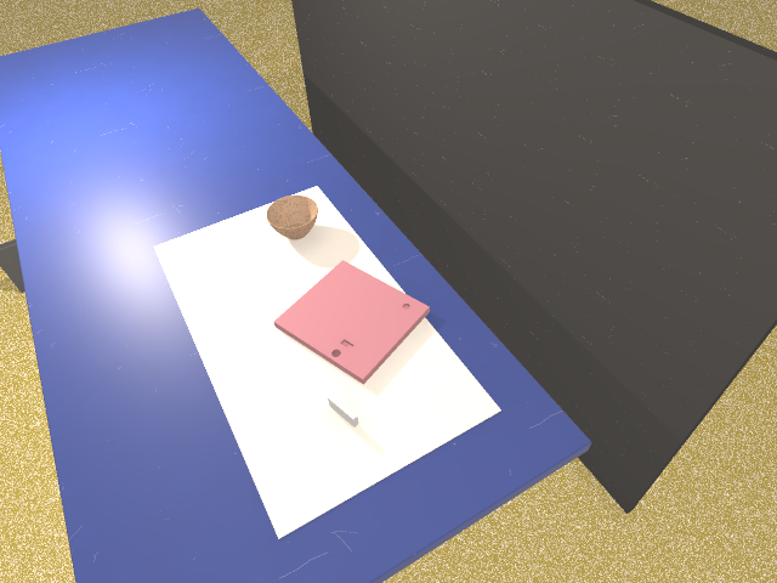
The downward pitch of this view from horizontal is 48°.
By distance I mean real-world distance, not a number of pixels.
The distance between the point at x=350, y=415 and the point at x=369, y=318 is 18.4 cm.
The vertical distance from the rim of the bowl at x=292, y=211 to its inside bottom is 4.9 cm.
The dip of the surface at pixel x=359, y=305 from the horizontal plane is 0°.
